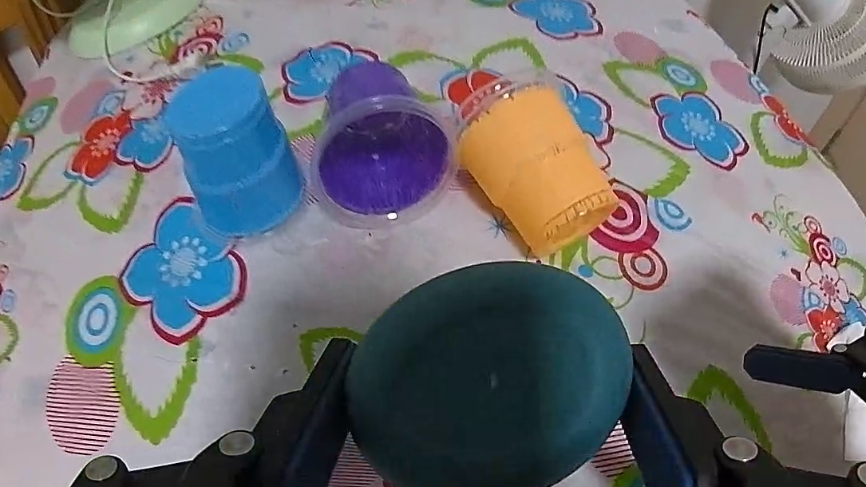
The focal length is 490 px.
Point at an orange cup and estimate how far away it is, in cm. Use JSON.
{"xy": [534, 163], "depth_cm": 23.9}
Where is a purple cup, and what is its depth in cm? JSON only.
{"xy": [383, 159], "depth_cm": 29.0}
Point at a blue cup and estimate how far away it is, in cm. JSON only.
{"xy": [235, 151], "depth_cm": 21.3}
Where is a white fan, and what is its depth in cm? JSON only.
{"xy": [833, 15], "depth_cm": 58.1}
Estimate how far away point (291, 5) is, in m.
0.41
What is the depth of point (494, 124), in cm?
24.3
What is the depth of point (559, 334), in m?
0.10
